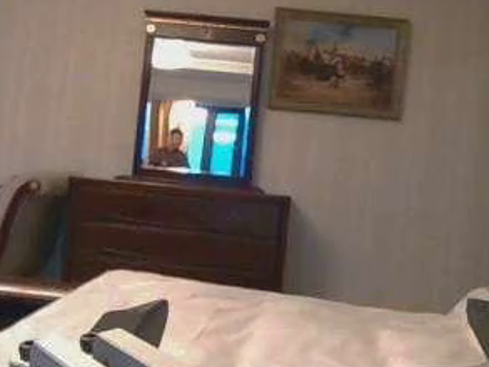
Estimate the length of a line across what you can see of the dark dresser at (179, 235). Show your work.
Real span ≈ 109.9 cm
Edge pixels: (69, 229), (284, 241)
Span in pixels = √((284 − 69)² + (241 − 229)²) = 215 px
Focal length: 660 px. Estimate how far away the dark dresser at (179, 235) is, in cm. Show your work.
Depth = focal length × real span / span in pixels = 660 × 109.9 / 215 = 337.4 cm
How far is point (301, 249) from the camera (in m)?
3.861
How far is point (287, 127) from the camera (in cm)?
388.9
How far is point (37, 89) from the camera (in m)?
3.877
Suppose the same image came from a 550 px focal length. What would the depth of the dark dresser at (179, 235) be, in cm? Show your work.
Depth = focal length × real span / span in pixels = 550 × 109.9 / 215 = 281.1 cm
